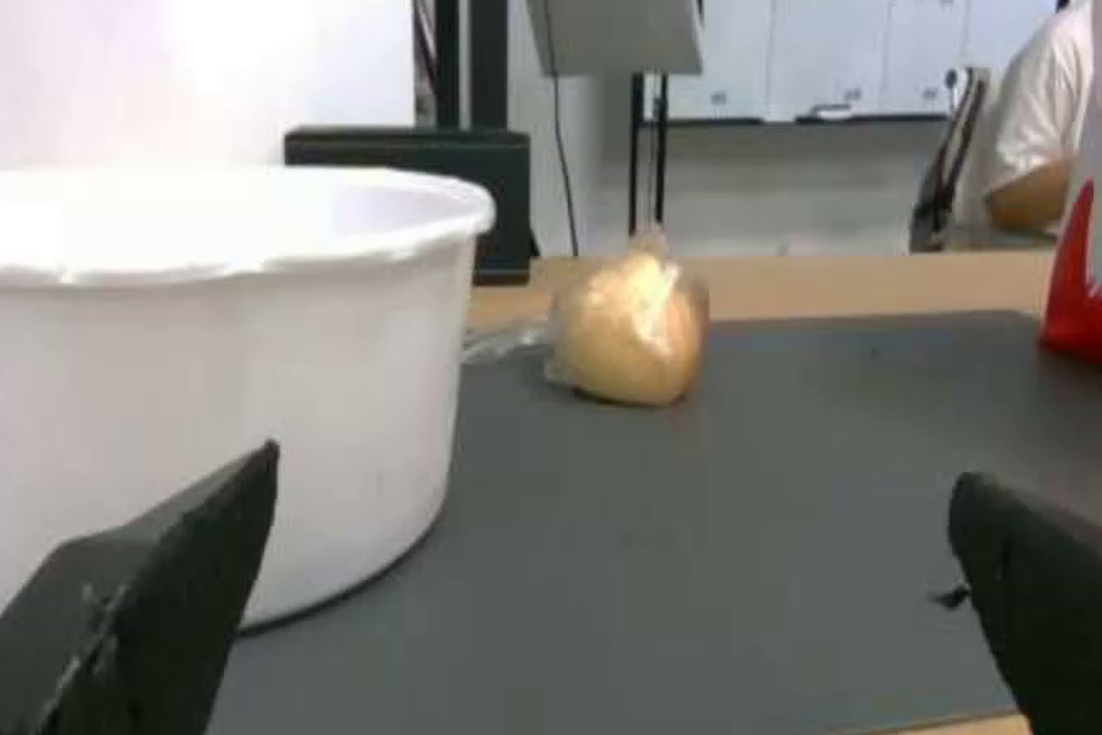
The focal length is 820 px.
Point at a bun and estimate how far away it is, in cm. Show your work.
Location: (625, 326)
Edge pixels: (553, 305), (704, 330)
Size in pixels = √((704 - 553)² + (330 - 305)²) = 153 px
True size ≈ 8.1 cm
Depth = focal length × true size / size in pixels = 820 × 8.1 / 153 = 43.4 cm
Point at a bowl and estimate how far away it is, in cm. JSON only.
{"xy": [125, 368], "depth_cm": 21.0}
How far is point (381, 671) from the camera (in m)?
0.25
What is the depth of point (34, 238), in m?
0.34
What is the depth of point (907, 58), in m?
2.83
